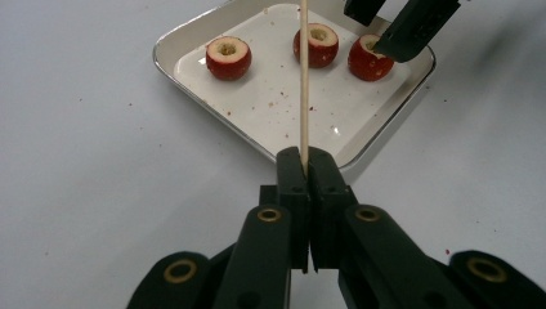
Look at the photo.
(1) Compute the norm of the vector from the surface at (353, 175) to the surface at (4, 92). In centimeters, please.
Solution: Best guess: 22.5 centimeters.
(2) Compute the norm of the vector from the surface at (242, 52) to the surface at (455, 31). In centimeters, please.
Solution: Best guess: 19.2 centimeters.
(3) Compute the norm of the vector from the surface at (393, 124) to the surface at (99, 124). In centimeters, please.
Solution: Best guess: 18.3 centimeters.
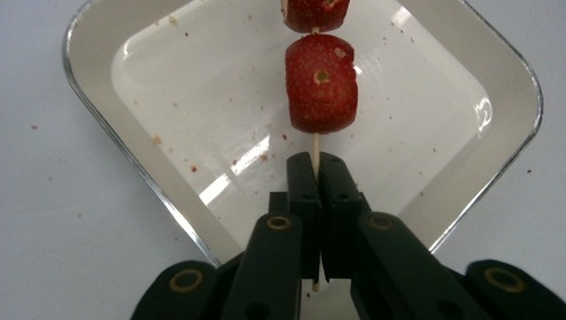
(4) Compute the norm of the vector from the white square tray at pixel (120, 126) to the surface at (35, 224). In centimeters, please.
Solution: Best guess: 4.7 centimeters.
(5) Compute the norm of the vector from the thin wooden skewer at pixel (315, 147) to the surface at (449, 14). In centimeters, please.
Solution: Best guess: 10.1 centimeters.
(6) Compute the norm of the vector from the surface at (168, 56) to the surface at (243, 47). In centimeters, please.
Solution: Best guess: 3.2 centimeters.
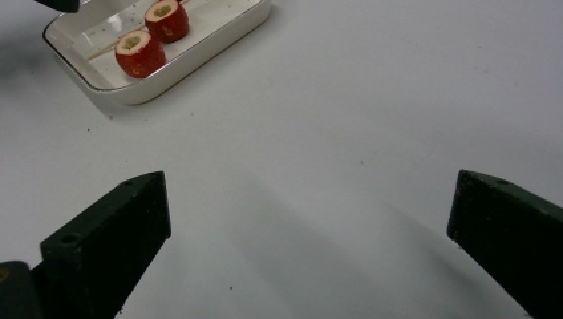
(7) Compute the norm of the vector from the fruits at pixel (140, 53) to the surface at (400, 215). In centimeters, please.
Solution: Best guess: 17.5 centimeters.
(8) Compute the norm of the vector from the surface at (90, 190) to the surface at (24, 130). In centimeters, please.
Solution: Best guess: 8.8 centimeters.
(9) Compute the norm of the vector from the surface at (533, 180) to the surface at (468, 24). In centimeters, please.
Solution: Best guess: 11.1 centimeters.
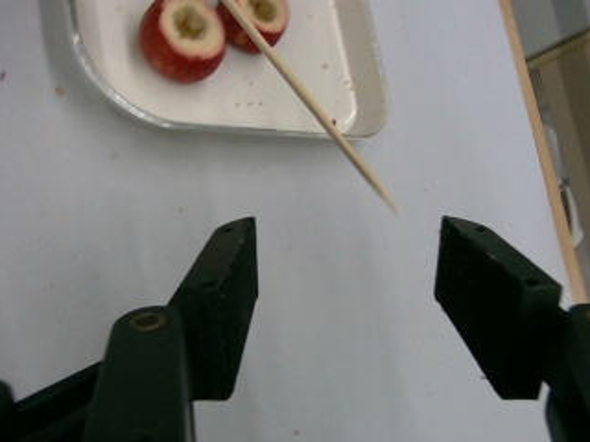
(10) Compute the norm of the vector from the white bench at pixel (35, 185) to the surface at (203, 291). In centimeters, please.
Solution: Best guess: 9.2 centimeters.
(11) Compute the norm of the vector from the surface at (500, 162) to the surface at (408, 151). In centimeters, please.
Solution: Best guess: 12.3 centimeters.
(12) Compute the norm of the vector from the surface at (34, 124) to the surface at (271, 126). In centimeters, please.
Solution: Best guess: 9.1 centimeters.
